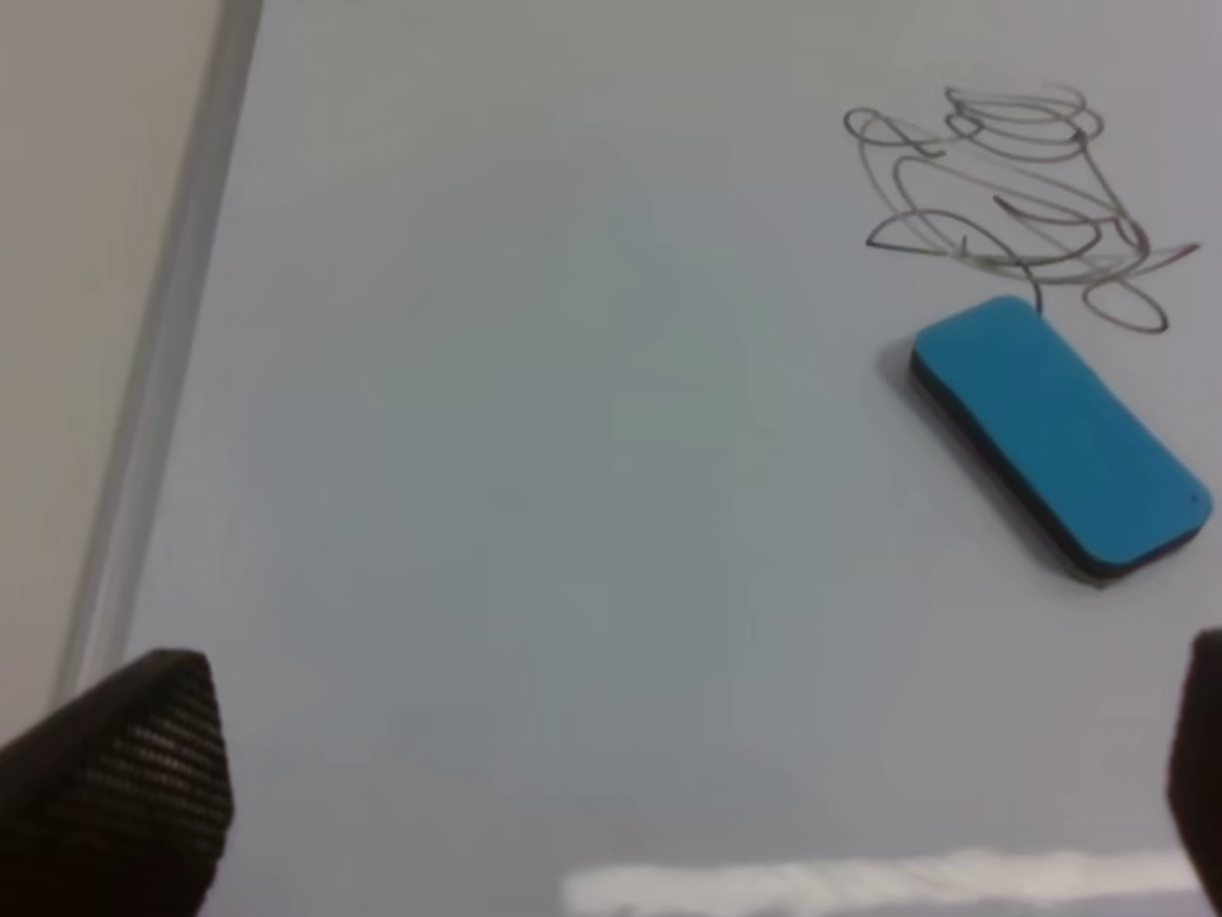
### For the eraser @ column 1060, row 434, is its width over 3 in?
No.

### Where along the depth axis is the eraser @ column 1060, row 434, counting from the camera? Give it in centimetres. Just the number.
38.3

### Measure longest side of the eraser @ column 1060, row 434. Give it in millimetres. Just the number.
106

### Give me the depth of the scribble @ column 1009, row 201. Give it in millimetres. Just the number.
463

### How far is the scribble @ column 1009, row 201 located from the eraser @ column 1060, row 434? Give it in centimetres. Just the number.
12.3

